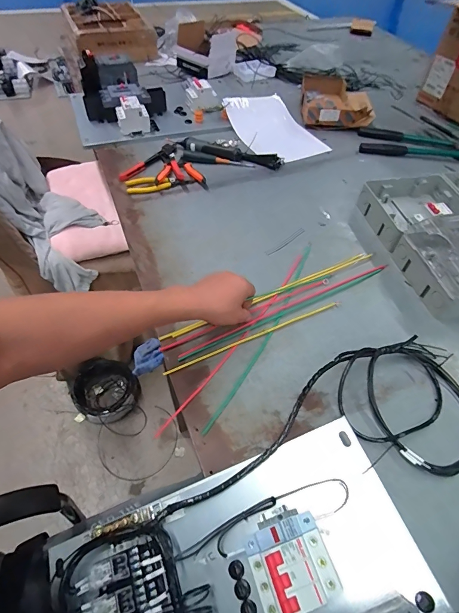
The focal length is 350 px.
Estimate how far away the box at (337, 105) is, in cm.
110.1
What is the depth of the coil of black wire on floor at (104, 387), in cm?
113.4
